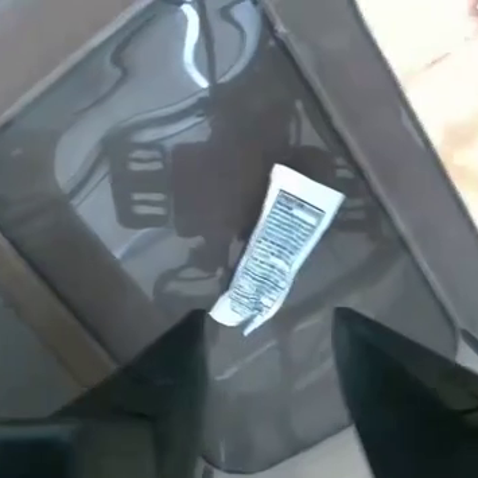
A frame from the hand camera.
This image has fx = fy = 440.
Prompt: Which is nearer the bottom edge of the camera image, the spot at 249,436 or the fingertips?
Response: The spot at 249,436 is closer to the bottom edge than the fingertips.

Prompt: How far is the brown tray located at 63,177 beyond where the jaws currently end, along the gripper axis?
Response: I'd say 5.5 centimetres.

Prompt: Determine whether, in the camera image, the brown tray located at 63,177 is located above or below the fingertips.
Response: The brown tray located at 63,177 appears above the fingertips in the camera image.

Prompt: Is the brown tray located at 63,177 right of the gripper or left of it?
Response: Pretty sure it's left.

